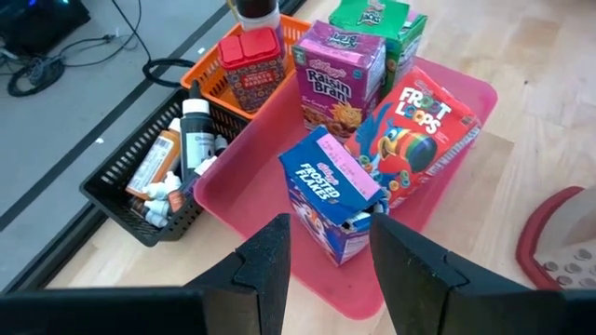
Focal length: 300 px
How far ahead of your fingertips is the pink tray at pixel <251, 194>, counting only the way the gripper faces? approximately 20.6 centimeters
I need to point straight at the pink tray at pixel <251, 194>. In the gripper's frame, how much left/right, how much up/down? left by 6.4 centimeters, down by 8.3 centimeters
